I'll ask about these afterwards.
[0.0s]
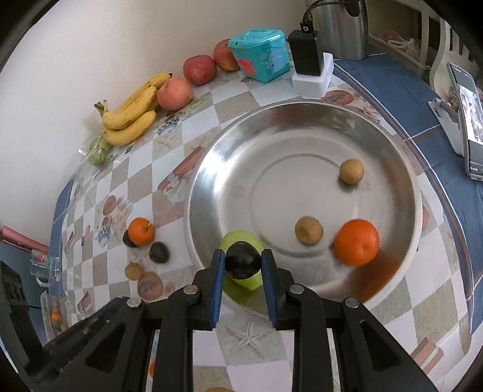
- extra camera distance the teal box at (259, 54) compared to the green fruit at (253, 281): 6.7cm
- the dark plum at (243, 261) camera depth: 11.6cm
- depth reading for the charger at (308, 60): 17.4cm
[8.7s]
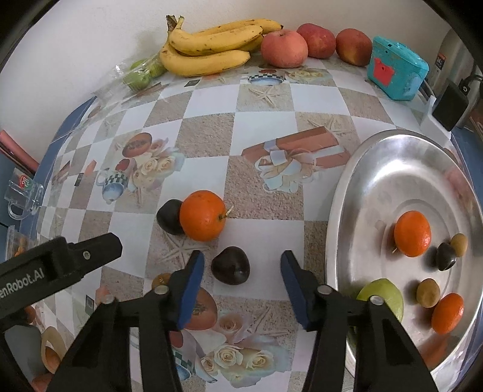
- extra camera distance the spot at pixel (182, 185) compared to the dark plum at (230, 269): 5.1cm
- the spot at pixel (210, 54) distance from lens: 21.2cm
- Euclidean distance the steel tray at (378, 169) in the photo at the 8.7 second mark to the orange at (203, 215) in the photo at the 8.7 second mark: 15.0cm
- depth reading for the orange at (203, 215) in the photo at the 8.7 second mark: 11.9cm
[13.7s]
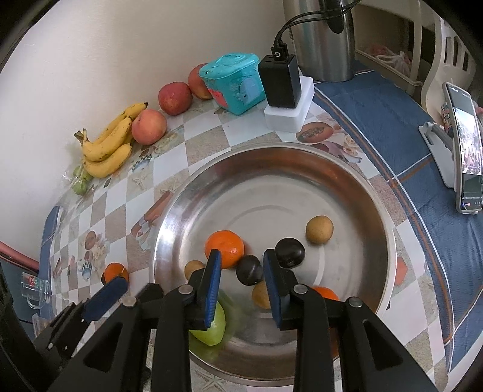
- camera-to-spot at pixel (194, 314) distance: 6.6cm
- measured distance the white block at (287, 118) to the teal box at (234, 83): 9.3cm
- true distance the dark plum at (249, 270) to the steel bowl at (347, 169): 12.7cm
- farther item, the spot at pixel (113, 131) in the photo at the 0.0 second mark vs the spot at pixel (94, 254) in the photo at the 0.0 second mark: the spot at pixel (113, 131) in the photo at the 0.0 second mark
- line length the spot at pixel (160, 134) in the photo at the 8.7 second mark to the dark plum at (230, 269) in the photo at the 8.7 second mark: 18.1cm
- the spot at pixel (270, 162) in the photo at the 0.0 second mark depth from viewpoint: 20.5cm
